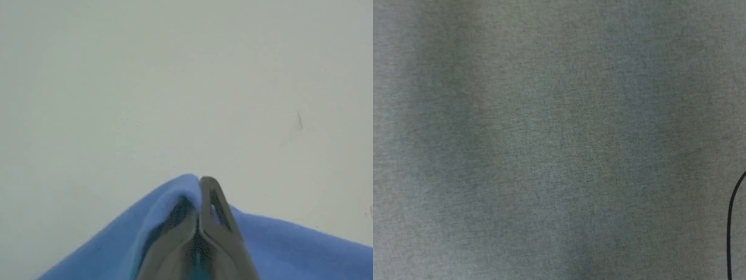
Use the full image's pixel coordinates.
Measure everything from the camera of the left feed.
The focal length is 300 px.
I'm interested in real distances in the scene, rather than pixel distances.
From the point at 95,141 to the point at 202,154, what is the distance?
7.4cm

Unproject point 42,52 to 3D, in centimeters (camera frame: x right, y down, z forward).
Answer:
(-9.0, -5.4, 19.6)

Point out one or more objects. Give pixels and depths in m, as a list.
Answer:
- pale wall (62, 51): 0.197 m

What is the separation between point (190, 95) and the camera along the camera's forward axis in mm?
215

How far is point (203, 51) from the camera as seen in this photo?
0.693 feet

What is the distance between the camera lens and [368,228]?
26.0 centimetres

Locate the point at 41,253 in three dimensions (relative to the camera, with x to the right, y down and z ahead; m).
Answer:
(-0.101, 0.079, 0.217)

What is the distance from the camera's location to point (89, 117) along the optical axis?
0.207 metres

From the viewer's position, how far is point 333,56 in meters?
0.226

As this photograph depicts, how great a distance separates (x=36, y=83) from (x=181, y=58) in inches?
3.71

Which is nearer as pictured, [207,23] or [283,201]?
[207,23]

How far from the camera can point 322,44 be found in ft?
0.731

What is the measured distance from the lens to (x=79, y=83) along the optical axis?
202 mm

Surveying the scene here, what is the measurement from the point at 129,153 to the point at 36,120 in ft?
0.205

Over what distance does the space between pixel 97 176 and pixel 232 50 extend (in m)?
0.129

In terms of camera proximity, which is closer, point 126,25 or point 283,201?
point 126,25

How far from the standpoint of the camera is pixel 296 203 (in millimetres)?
243

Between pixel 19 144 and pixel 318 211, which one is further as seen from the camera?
pixel 318 211
